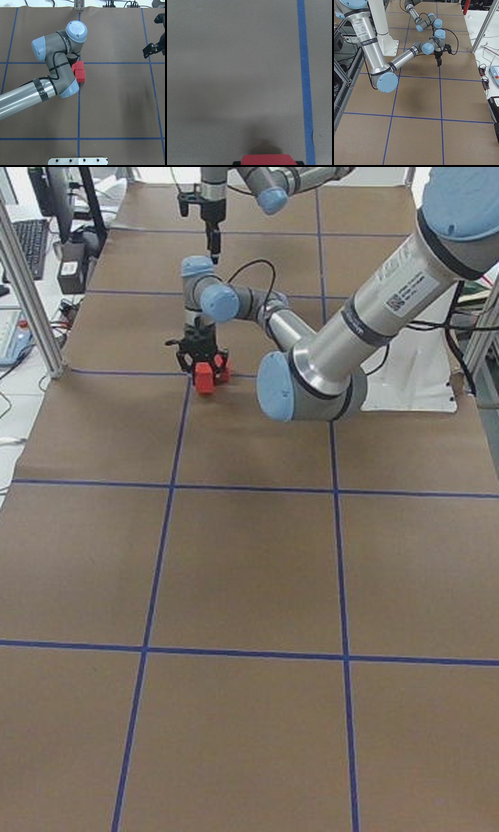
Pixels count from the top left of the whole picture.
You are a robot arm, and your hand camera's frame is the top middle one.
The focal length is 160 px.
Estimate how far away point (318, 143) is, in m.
0.18
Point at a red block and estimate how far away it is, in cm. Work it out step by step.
Position in the image: (267, 159)
Edge pixels: (241, 159), (293, 159)
Apparent size = 293 - 241 = 52 px
Actual size ~ 4.8 cm
Distance = focal length * actual size / apparent size = 160 * 4.8 / 52 = 14.8 cm
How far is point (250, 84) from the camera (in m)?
0.20
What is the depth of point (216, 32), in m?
0.21
